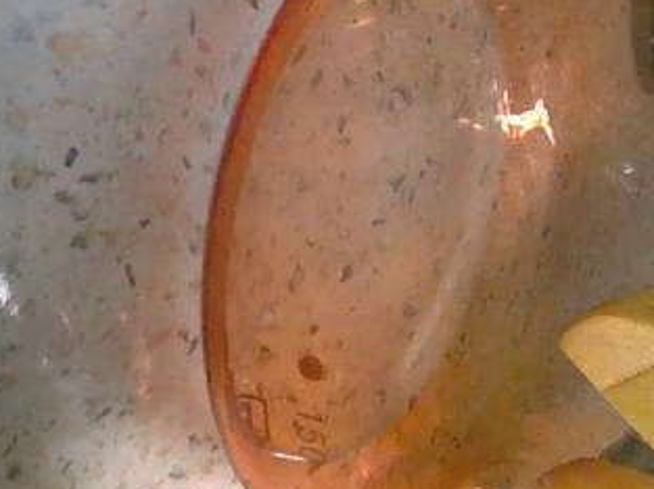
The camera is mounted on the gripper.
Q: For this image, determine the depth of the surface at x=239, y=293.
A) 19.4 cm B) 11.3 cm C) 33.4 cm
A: B) 11.3 cm
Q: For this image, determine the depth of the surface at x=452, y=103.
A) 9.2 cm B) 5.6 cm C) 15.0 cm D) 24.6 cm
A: C) 15.0 cm
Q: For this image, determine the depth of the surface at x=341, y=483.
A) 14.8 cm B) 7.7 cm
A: A) 14.8 cm
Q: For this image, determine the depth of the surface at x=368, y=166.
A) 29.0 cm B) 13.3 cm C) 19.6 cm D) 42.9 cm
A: B) 13.3 cm
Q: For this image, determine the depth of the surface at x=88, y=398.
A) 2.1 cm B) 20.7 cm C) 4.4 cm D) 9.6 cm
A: D) 9.6 cm
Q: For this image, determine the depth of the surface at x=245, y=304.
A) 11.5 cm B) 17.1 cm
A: A) 11.5 cm
